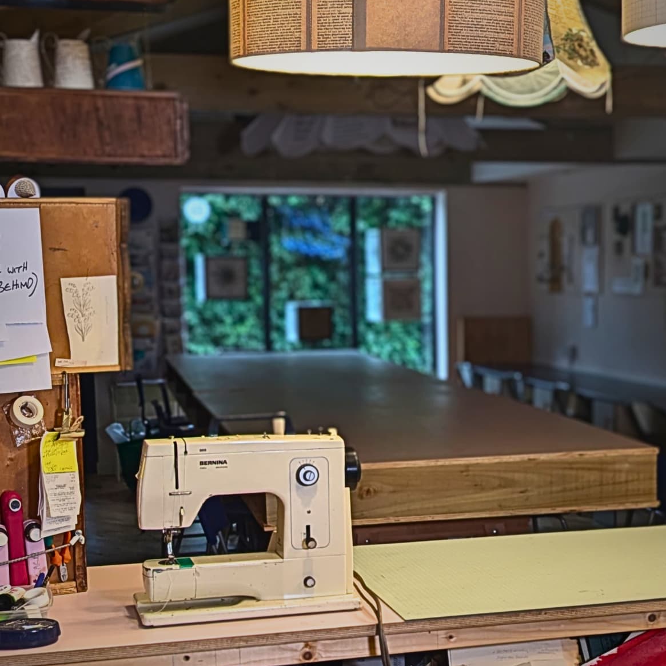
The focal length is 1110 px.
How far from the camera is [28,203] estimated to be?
200 centimetres

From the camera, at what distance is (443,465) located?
2655 mm

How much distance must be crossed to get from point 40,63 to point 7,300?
1614mm

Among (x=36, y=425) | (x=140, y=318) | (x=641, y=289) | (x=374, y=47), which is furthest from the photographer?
(x=641, y=289)

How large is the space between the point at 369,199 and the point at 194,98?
14.8ft

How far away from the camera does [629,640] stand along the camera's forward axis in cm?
207

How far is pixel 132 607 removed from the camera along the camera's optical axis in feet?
6.43

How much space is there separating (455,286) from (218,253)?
2066mm

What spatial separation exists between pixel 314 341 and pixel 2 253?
7.43 meters

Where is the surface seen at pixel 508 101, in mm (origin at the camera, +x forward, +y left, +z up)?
(3541, -558, 736)

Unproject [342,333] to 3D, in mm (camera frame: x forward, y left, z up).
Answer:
(9634, -79, 0)

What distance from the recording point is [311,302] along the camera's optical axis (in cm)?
946

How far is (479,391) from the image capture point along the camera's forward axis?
411 cm

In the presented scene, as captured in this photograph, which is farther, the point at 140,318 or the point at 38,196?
the point at 140,318

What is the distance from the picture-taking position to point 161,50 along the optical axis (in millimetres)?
6989

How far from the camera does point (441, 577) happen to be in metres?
2.10

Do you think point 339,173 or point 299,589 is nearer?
point 299,589

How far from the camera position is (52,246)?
203 centimetres

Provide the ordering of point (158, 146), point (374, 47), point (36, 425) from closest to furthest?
1. point (374, 47)
2. point (36, 425)
3. point (158, 146)

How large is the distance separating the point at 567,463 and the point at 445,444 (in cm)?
32

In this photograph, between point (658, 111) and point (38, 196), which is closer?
point (38, 196)

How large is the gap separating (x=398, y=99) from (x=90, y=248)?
3461 millimetres

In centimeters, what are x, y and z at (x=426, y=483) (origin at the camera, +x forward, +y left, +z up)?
(265, -22, -36)
